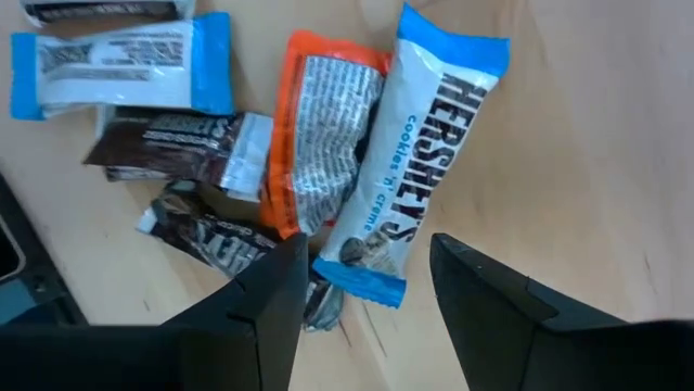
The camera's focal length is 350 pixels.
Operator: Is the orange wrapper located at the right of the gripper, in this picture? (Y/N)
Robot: N
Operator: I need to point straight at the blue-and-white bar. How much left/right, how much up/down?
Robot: 1 centimeter to the right / 3 centimeters up
